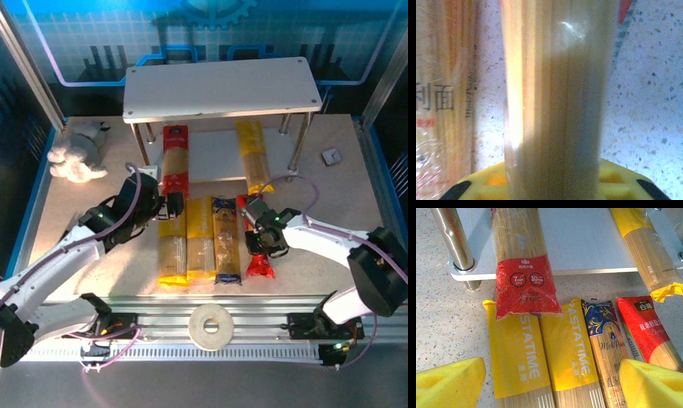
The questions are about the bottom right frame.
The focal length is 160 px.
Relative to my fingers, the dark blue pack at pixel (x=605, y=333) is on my right.
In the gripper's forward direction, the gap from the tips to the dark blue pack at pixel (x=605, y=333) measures 17.0 centimetres.
